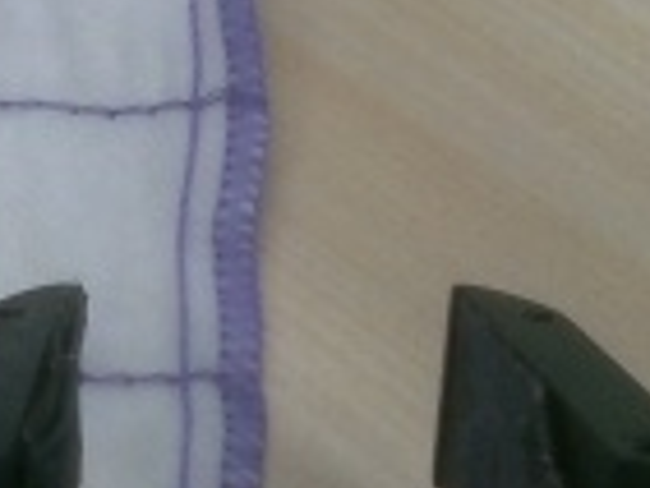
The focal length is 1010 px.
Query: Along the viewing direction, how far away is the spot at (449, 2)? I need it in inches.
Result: The camera is 6.9 inches from the spot at (449, 2).
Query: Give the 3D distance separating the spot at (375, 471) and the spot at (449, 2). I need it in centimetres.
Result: It's about 8.3 centimetres.
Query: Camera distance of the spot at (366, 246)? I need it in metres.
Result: I'd estimate 0.153 metres.
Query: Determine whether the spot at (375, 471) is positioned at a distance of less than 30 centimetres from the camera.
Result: Yes.
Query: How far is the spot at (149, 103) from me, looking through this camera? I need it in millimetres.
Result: 162 millimetres from the camera.
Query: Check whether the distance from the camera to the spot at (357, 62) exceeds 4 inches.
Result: Yes.
